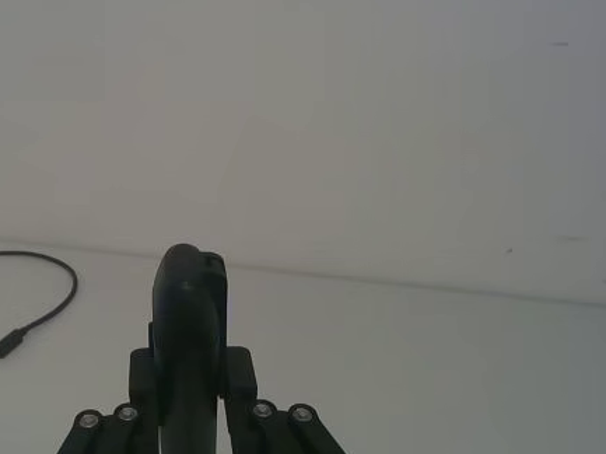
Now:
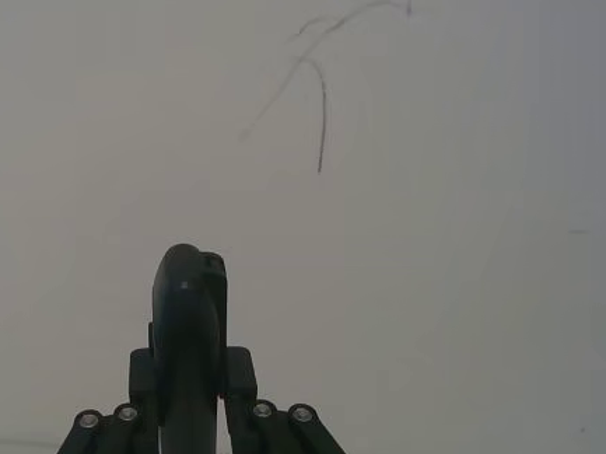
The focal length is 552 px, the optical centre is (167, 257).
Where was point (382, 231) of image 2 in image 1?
[371, 22]
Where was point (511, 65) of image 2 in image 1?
out of view
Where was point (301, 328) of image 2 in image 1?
[267, 127]
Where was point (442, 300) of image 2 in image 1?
[417, 108]
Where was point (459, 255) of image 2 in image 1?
[445, 59]
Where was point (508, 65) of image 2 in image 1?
out of view
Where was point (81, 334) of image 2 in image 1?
[29, 116]
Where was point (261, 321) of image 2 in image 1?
[226, 115]
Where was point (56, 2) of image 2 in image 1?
out of view
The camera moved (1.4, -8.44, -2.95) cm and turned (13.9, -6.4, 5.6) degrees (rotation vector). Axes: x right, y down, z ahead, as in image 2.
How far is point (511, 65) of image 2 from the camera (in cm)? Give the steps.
In image 1: out of view, so can't triangulate
Estimated depth ≈ 46.4 cm
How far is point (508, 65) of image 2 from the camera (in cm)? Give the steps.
In image 1: out of view, so can't triangulate
Estimated depth ≈ 46.5 cm
